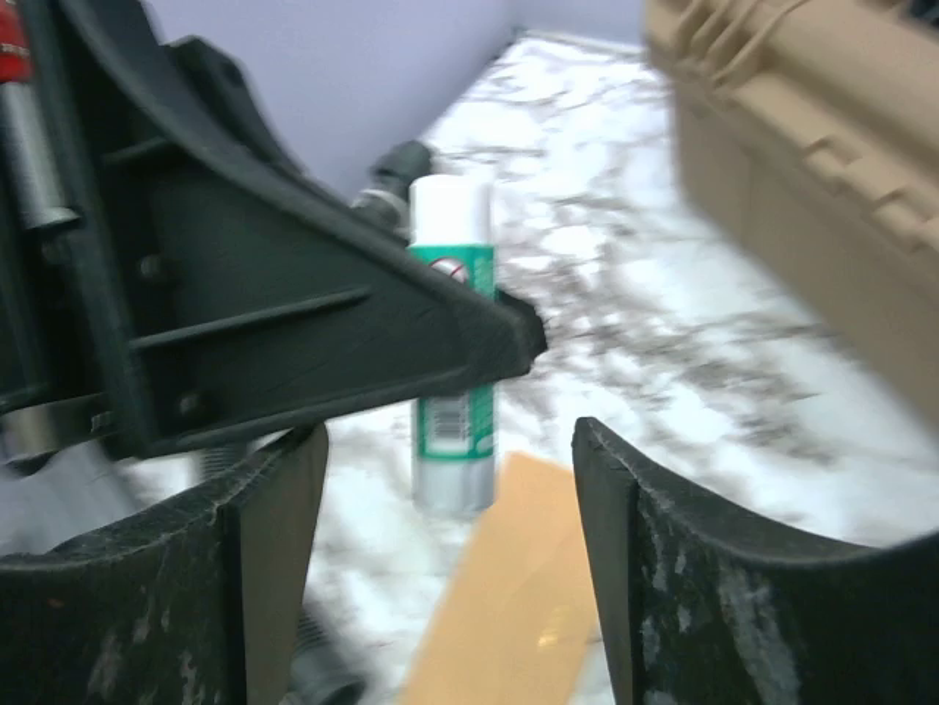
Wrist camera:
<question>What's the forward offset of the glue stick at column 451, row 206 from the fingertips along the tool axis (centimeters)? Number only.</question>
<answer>2.0</answer>
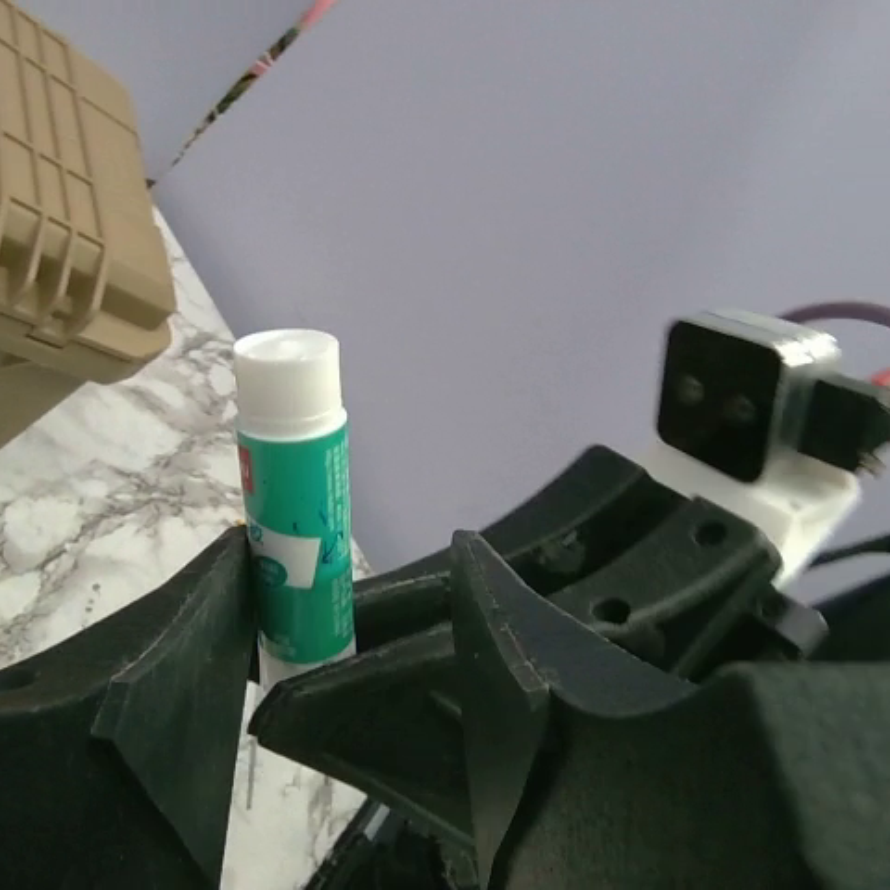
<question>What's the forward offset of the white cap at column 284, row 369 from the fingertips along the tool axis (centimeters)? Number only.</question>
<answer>0.6</answer>
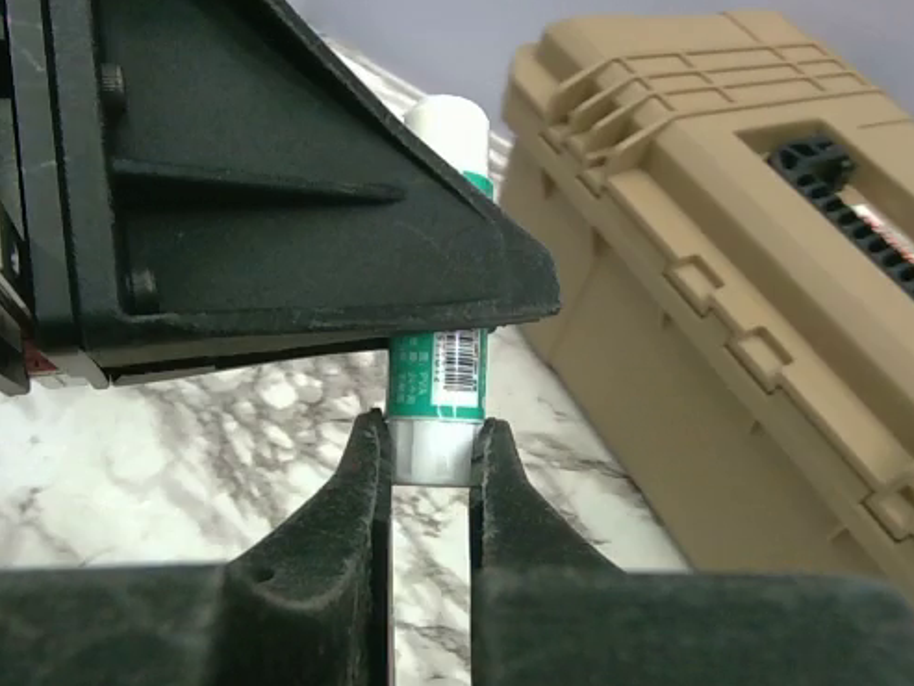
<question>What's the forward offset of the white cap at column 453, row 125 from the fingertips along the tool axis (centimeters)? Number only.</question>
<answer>4.2</answer>
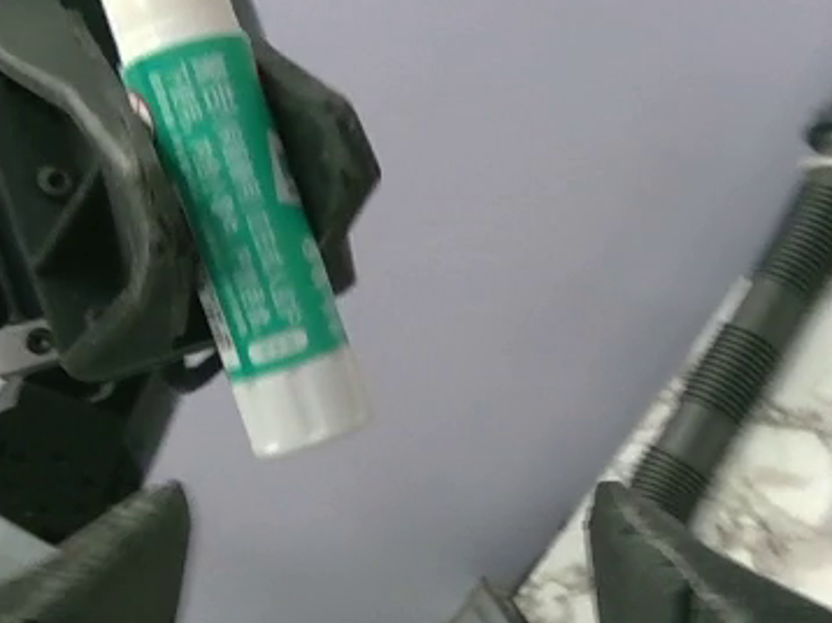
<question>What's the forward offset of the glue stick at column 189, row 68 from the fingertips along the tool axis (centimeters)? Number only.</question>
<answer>3.1</answer>
